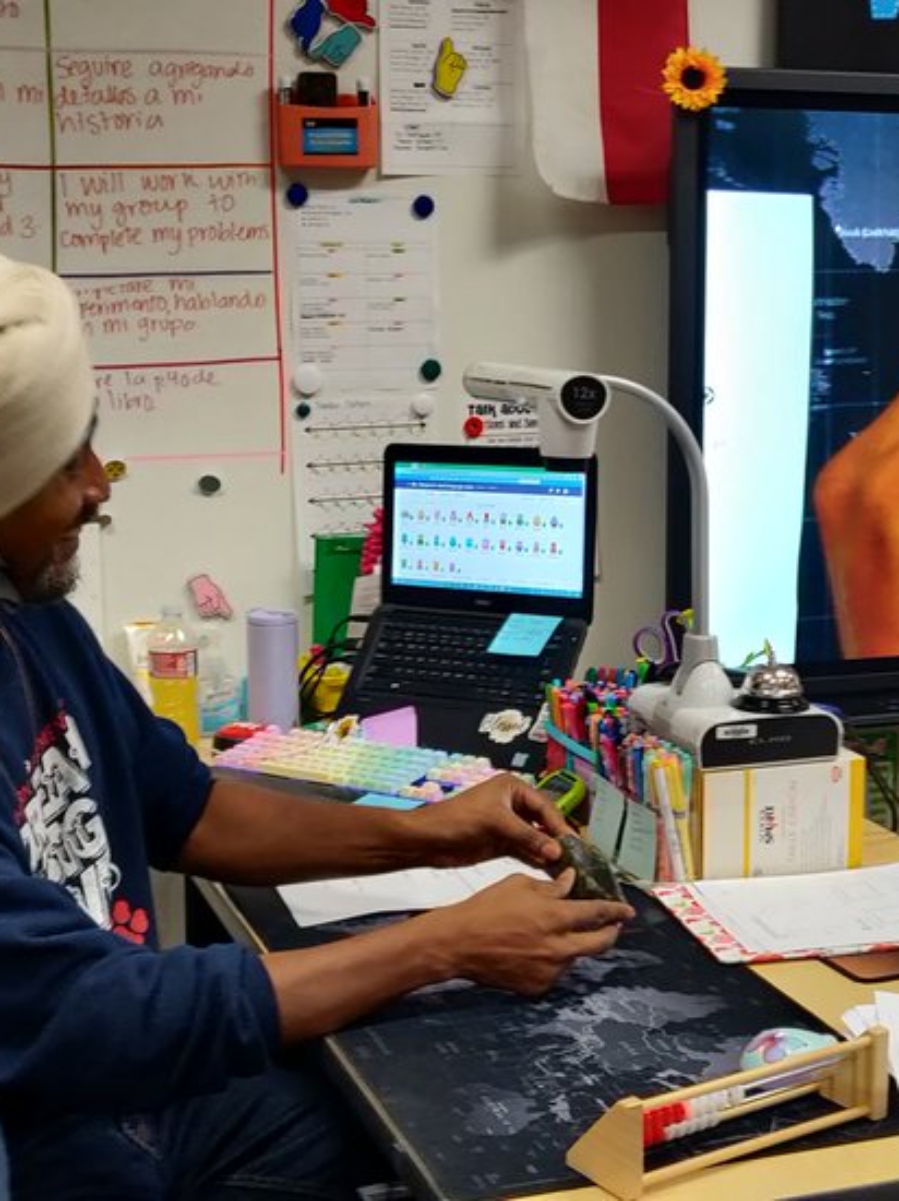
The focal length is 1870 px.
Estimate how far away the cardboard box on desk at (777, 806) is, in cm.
200.4
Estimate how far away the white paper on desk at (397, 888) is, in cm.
197.5
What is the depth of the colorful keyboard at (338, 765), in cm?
234.0
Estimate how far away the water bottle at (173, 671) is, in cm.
257.6
